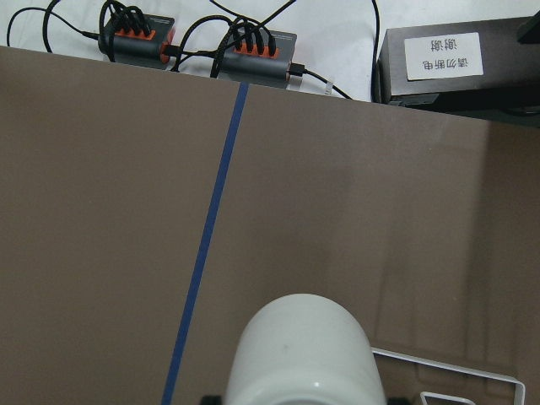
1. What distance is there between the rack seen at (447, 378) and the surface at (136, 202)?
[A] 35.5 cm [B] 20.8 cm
A
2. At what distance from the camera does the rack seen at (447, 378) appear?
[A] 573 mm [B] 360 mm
B
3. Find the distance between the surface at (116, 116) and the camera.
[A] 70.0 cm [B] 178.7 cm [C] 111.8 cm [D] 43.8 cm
D
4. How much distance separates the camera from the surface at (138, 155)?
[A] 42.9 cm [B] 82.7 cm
A
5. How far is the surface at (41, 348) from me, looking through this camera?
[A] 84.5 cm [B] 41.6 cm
B
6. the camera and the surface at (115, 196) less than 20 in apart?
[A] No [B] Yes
B
